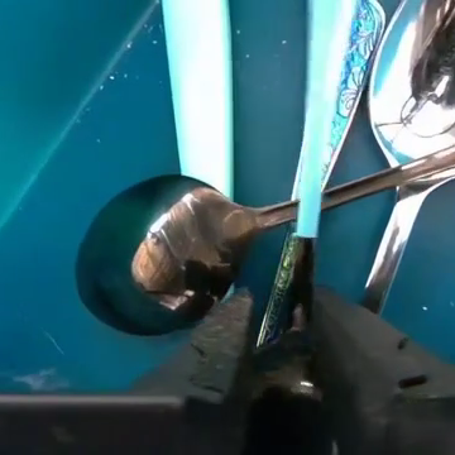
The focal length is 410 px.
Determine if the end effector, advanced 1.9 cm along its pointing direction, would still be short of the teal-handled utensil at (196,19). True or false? true
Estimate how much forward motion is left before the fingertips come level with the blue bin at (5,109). About 3.2 cm, forward only.
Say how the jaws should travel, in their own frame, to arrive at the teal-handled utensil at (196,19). You'd move 2.4 cm to the left, 7.2 cm up and 3.2 cm forward.
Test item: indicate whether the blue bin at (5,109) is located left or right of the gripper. Easy: left.
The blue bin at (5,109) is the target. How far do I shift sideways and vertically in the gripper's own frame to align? The in-plane displacement from the gripper axis to the blue bin at (5,109) amounts to 8.2 cm to the left and 4.8 cm up.
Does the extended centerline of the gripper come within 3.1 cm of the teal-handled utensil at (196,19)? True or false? false
